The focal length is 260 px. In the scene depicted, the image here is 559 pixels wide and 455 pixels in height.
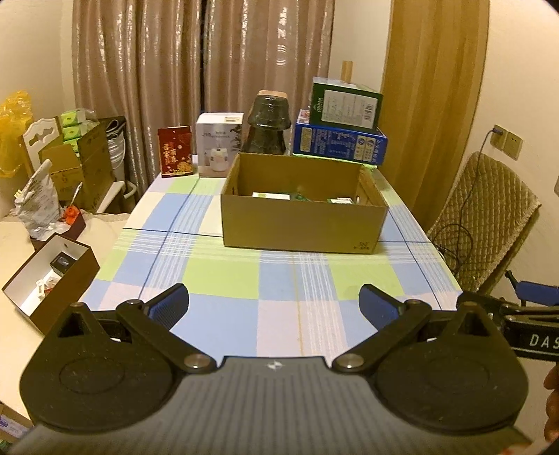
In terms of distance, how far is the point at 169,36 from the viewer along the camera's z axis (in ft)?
4.107

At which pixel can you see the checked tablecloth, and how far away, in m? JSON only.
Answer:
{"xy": [224, 275], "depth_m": 0.491}

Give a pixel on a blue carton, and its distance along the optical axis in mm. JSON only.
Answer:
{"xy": [341, 142], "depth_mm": 725}

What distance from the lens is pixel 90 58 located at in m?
1.245

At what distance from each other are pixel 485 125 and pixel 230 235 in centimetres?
112.0

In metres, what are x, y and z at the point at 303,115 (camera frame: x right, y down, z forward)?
(0.097, -0.352, 0.809)

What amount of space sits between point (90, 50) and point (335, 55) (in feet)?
5.612

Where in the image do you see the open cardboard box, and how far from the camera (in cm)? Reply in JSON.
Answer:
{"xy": [300, 224], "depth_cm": 51.8}

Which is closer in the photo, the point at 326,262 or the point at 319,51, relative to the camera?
the point at 326,262

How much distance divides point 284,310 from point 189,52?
1.633 m

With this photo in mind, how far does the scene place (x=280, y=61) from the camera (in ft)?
4.656

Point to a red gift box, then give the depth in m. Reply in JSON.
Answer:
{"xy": [174, 151], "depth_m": 0.736}

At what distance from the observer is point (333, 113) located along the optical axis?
68.3 centimetres

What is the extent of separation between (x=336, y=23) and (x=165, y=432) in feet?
5.717

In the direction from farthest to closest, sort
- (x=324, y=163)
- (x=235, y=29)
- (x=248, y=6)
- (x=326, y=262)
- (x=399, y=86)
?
(x=235, y=29) → (x=248, y=6) → (x=399, y=86) → (x=324, y=163) → (x=326, y=262)

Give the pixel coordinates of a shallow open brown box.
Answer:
(52,279)

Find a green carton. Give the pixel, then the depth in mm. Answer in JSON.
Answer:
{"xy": [347, 103], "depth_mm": 661}

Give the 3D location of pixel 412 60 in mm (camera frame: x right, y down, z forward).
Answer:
(511, -597, 728)

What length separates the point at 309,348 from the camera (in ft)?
1.227

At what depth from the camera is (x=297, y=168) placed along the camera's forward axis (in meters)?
0.673

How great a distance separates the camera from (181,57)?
1355 mm

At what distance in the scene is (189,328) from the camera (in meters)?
0.387

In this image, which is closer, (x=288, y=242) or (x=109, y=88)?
(x=288, y=242)
